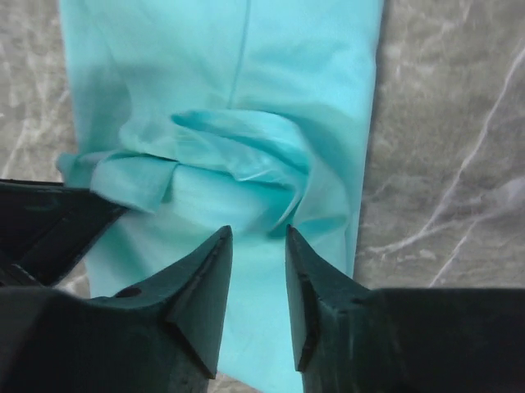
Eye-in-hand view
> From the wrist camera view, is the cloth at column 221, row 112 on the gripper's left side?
yes
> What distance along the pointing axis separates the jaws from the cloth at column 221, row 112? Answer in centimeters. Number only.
7.8
